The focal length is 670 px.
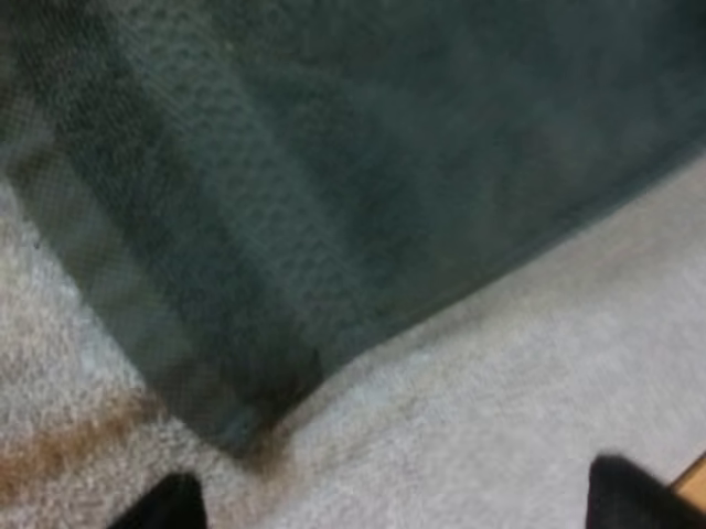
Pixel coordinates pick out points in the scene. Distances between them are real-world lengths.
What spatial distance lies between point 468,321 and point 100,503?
14.3cm

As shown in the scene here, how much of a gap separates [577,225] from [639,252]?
0.122ft

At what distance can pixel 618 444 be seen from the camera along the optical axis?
11.63 inches

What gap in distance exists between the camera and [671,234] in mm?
315

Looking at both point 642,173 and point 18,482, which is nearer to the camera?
point 18,482

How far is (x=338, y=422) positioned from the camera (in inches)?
9.41

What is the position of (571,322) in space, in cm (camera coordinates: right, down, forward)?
(8.5, 2.0, 28.2)

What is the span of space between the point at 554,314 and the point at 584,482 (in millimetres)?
74

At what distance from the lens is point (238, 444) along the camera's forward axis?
22.6 centimetres

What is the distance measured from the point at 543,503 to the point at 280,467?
0.383ft

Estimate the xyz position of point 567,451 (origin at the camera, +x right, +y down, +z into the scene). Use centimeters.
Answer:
(8.3, 7.3, 28.1)

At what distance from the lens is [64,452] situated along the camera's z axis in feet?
0.68

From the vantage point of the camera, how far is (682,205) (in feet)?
1.05

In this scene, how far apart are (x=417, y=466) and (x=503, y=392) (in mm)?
46

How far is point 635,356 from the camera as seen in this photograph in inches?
11.78

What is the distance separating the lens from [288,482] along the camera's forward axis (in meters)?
0.23

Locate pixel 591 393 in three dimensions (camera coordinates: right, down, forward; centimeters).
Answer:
(9.5, 5.0, 28.6)

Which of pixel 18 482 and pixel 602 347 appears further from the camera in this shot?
pixel 602 347

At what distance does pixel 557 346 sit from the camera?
0.28m

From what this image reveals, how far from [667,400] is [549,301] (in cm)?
8.3

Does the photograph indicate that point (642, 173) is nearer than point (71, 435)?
No
